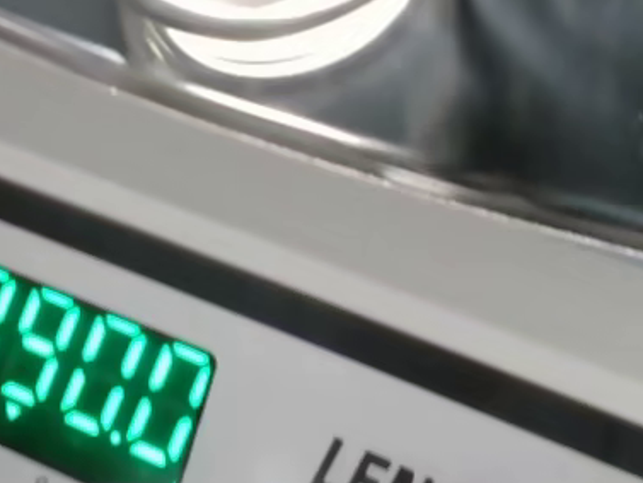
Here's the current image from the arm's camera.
Q1. Is it the point at (x=507, y=475) or the point at (x=110, y=448) that's closer to the camera? Reply in plain English.
A1. The point at (x=507, y=475) is nearer the lens.

Q2. Please tell me the depth of the point at (x=110, y=145) as seen from the camera. (Unit: mm) Reply in plain English.
A2. Roughly 152 millimeters.

Q3. What's the length of the vector from the point at (x=507, y=475) to the point at (x=454, y=430), in mm? Reply in plain English.
A3. Around 8 millimeters, point to point.

Q4. From this vantage point, how far off is the point at (x=454, y=430), in mm? Reply in plain English.
A4. 136 millimeters.

Q5. distance camera the point at (x=231, y=482)
(Unit: mm) Reply in plain English.
A5. Estimated at 148 millimeters.

Q6. Determine the distance from the point at (x=110, y=145) to the point at (x=324, y=263). (Unit: mm) Reply in plain English.
A6. About 37 millimeters apart.

